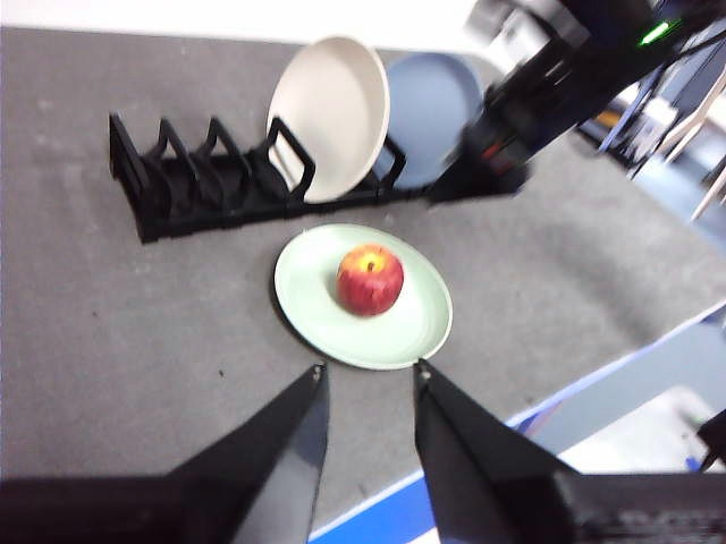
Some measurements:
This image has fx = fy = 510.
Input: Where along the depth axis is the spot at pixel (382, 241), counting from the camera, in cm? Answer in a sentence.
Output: That's 62.1 centimetres.
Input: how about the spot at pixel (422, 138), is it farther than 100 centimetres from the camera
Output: Nope
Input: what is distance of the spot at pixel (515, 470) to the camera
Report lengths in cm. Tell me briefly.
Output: 7.8 centimetres from the camera.
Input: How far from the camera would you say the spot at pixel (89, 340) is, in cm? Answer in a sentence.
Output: I'd say 44.4 centimetres.
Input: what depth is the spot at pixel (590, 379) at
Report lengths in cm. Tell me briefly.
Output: Somewhere near 61.6 centimetres.
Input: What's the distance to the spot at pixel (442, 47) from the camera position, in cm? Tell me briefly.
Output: Approximately 116.2 centimetres.
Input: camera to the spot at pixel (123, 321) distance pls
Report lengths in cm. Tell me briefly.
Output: 46.6 centimetres or so.
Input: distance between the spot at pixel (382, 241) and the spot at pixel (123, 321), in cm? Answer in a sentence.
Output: They're about 29.5 centimetres apart.
